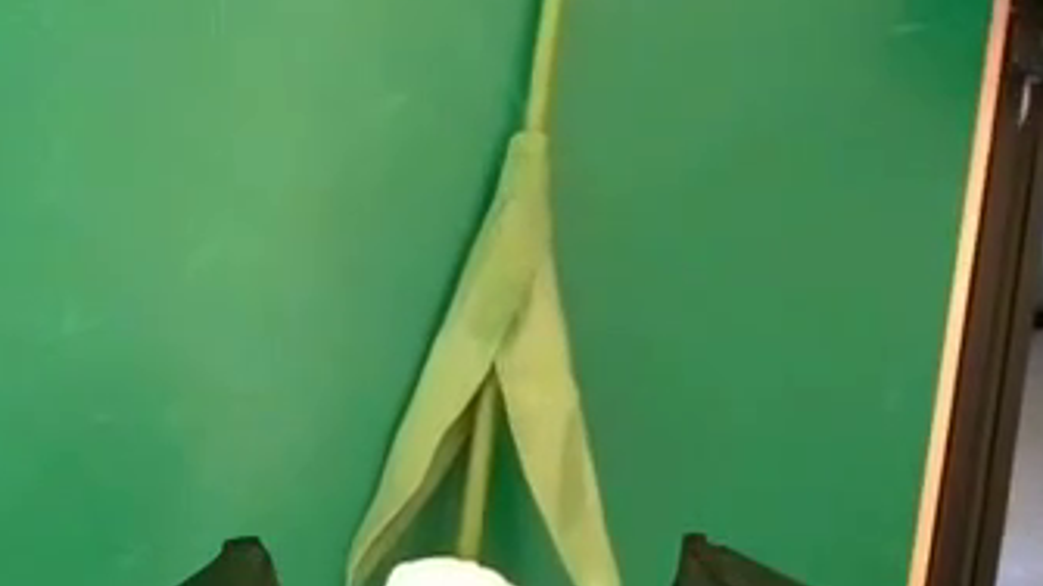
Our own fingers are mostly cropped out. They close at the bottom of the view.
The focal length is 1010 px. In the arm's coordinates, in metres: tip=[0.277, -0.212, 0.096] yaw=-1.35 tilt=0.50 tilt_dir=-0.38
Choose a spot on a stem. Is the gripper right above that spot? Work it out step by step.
Stem: pixel (490, 394)
Going straight down, the gripper lands at: (301, 531)
Error right in the picture ≈ 0.035 m
Error up in the picture ≈ 0.026 m
Picture right, in the arm's axes = (cos(yaw), sin(yaw)) = (cos(-1.35), sin(-1.35)) = (0.219, -0.976)
Picture up, in the arm's axes = (-sin(yaw), cos(yaw)) = (0.976, 0.219)
Move = error right × picture right + error up × picture up = 0.035 × (0.219, -0.976) + 0.026 × (0.976, 0.219) = (0.033, -0.028) m
New position = tip + move = (0.277, -0.212) + (0.033, -0.028) = (0.310, -0.240) m
Distance to move = √(0.033² + (-0.028)²) = 0.043 m
Lined up (within 0.02 m)? 0.043 ≥ 0.02, so no
